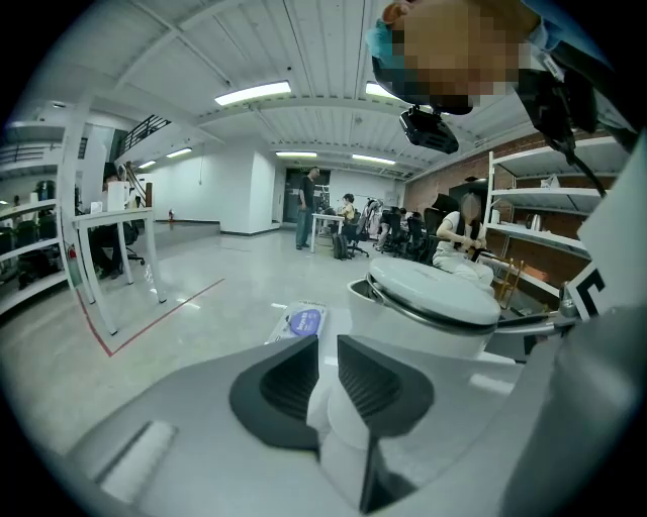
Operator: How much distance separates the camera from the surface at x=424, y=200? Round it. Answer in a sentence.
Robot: The camera's distance to the surface at x=424, y=200 comes out to 3.8 m.
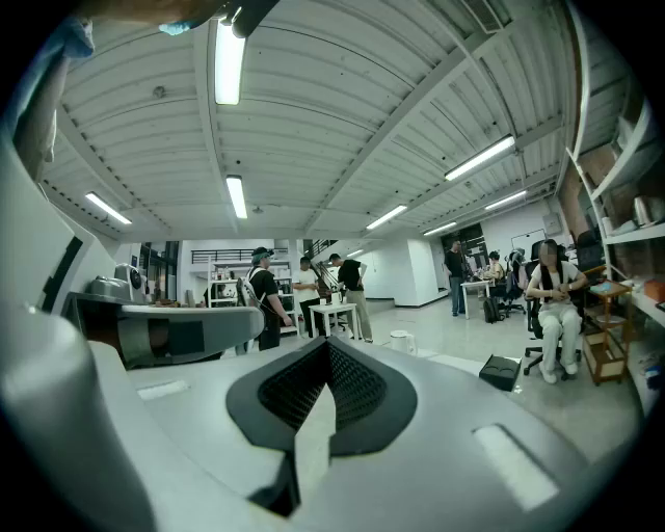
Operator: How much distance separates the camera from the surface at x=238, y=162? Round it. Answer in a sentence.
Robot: The camera's distance to the surface at x=238, y=162 comes out to 1.8 m.
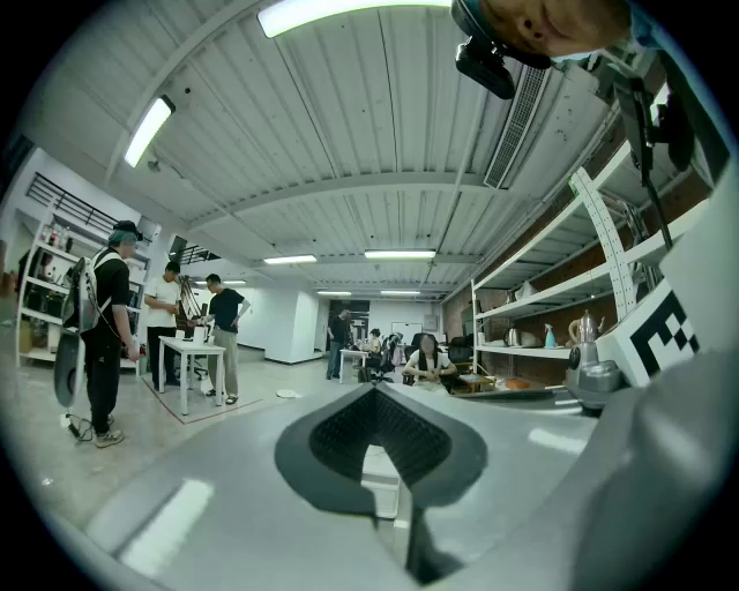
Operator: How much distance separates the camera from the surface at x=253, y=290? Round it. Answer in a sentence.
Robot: The camera's distance to the surface at x=253, y=290 comes out to 5.4 m.
